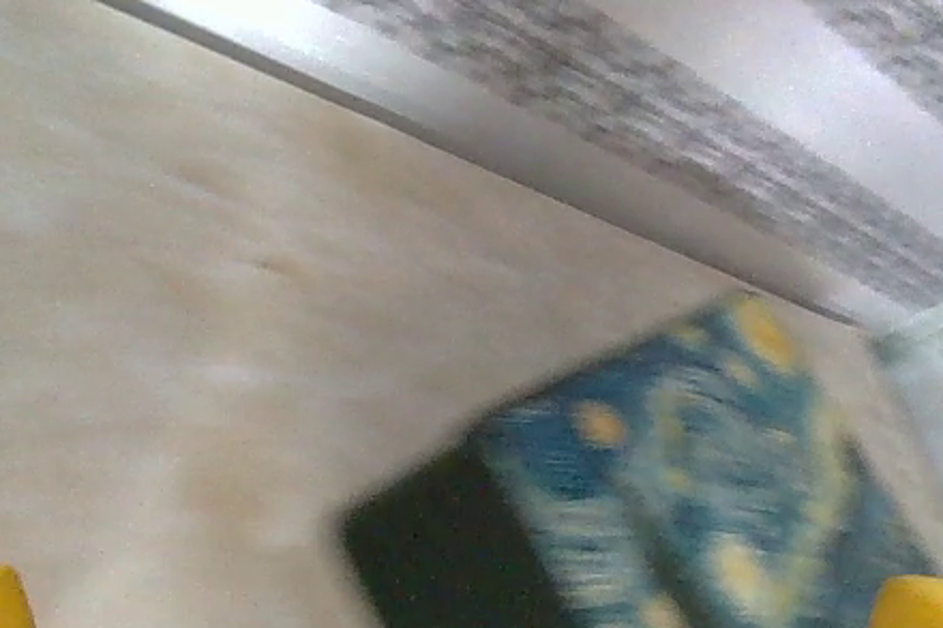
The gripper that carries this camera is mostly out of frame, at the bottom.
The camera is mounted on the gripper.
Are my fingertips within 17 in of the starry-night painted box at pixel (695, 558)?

yes

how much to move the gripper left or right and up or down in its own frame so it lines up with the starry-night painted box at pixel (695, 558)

right by 3.2 in; down by 4.9 in

